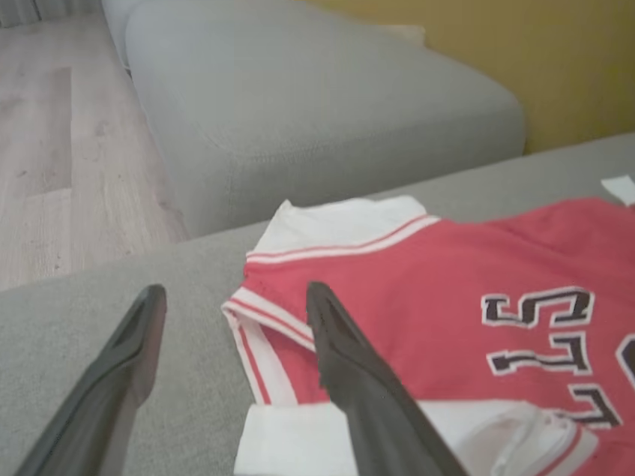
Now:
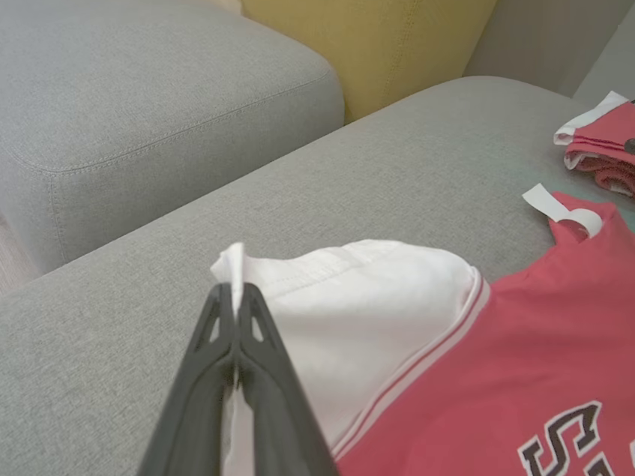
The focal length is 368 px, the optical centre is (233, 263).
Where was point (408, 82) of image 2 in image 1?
[607, 126]
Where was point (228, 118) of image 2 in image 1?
[402, 133]
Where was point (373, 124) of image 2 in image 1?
[567, 153]
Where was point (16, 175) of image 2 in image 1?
[206, 156]
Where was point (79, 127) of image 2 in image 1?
[266, 124]
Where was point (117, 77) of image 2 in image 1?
[304, 87]
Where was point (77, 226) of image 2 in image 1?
[246, 206]
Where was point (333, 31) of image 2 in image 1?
[525, 66]
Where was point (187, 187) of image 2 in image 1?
[348, 191]
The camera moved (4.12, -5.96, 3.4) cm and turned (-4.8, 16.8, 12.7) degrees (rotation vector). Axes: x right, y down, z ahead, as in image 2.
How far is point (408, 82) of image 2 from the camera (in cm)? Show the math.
Same point in image 1: (607, 126)
Lens distortion: too large to triangulate
Depth by eye ≈ 65.7 cm
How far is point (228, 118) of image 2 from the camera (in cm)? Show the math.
Same point in image 1: (402, 133)
Lens distortion: small
Corrected for the turn = (402, 133) rotated by (4.8, -16.8, -12.7) degrees = (255, 87)
Parallax in y = 87 − 118 = -31 px
Pixels from centre = 87 − 263 = -176 px
Depth = (focal length × move down − pixels from centre × move ahead) ÷ parallax = (368 × (-5.96) − (-176) × 3.4) ÷ (-31) = (-2193.28 − (-598.4)) ÷ (-31) = -1594.88 ÷ (-31) = 51.4 cm
